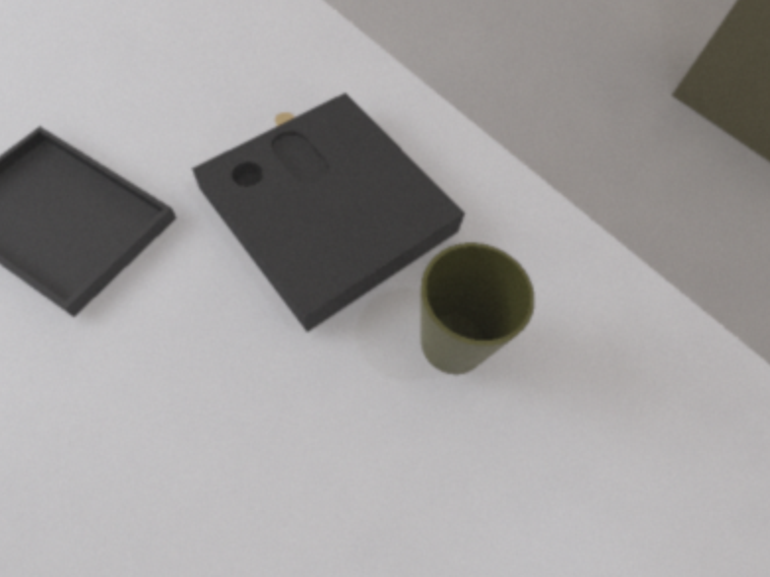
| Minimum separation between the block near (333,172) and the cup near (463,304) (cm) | 4.2 cm |
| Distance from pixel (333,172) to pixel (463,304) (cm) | 14.8 cm |
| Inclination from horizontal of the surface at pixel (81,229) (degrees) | 0 deg |
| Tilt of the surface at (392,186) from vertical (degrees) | 90 deg |
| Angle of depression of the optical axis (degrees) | 63 deg |
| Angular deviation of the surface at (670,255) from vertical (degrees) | 90 deg |
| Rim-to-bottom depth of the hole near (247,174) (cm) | 1.4 cm |
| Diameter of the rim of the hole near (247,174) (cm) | 2.5 cm |
